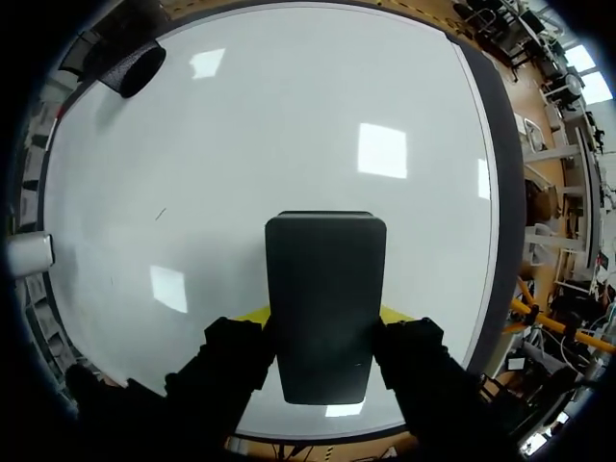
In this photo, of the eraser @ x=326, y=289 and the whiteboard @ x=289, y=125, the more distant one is the whiteboard.
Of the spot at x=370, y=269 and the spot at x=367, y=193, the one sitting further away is the spot at x=367, y=193.
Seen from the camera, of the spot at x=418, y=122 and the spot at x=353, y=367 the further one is the spot at x=418, y=122.
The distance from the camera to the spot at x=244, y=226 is fifteen centimetres.
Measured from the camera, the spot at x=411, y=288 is sixteen centimetres away.
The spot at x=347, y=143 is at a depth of fifteen centimetres.
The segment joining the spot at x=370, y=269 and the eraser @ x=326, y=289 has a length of two centimetres.
